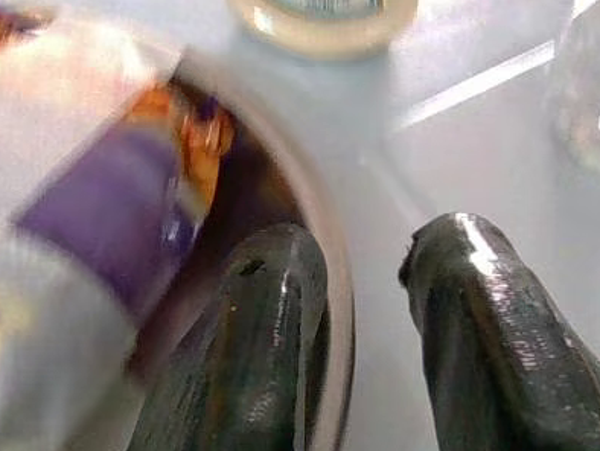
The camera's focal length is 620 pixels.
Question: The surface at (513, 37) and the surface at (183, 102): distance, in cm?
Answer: 16.2 cm

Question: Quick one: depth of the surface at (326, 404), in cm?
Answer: 9.8 cm

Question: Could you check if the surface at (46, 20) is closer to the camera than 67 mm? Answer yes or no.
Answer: no

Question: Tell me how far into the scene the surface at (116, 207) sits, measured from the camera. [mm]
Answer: 129 mm

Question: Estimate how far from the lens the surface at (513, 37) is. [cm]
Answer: 25.3 cm

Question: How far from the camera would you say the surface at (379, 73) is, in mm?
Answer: 233 mm

